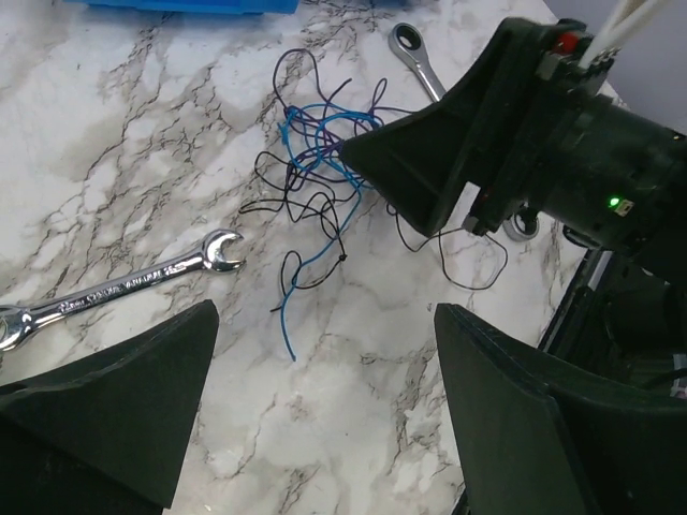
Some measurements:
What's the distance to the point at (240, 440) from the camera position? Report lengths in inches. No need to be exact. Just the number. 10
What's the distance to the point at (552, 138) from the camera position? Report lengths in inches. No need to be exact. Just the number. 7
What's the distance to the point at (37, 124) from the camera position? Report lengths in inches. No need to be exact. Just the number. 10
What's the distance to the point at (522, 363) from the camera position? Report lengths in inches. No need to be exact. Just the number. 4
What's the distance to the point at (1, 224) from the camera position? Report lengths in inches. No need to be exact. Just the number. 9
What's the distance to the point at (257, 320) from the camera position? Report lengths in inches. No need to be exact. Just the number. 11
Give the 3D distance separating the point at (574, 490) and the point at (257, 320). Report lengths in inches. No need to be exact. Just the number. 9
